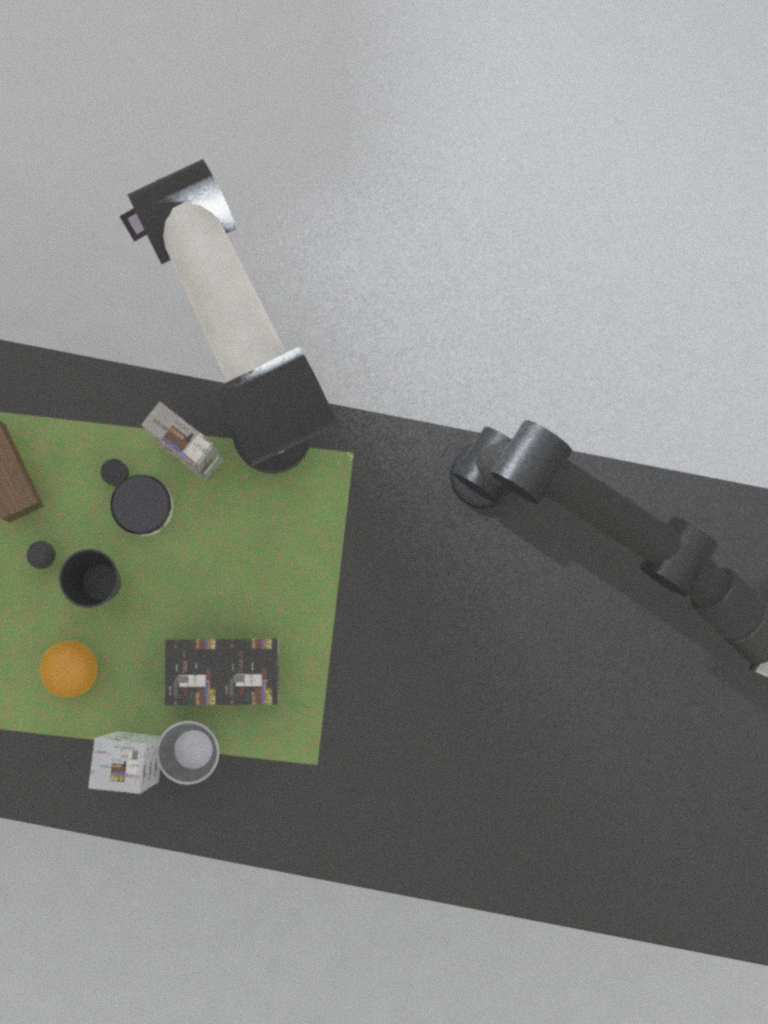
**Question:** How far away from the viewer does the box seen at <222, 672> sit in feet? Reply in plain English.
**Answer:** Close to 6.9 ft.

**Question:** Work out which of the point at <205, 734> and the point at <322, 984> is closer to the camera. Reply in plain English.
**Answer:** Pretty sure it's the point at <205, 734>.

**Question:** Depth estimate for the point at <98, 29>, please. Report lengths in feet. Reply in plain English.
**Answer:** Looks like 10.1 ft.

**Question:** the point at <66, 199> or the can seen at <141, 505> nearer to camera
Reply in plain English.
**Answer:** It looks like the can seen at <141, 505> is nearer.

